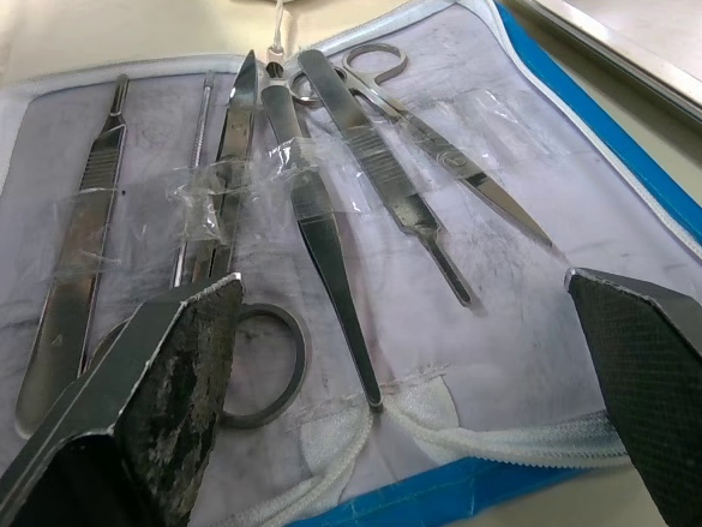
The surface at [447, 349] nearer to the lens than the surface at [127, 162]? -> Yes.
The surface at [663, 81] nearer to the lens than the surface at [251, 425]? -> No.
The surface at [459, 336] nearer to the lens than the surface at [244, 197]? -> Yes.
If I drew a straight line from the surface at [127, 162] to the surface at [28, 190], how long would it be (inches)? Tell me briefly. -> 1.1 inches
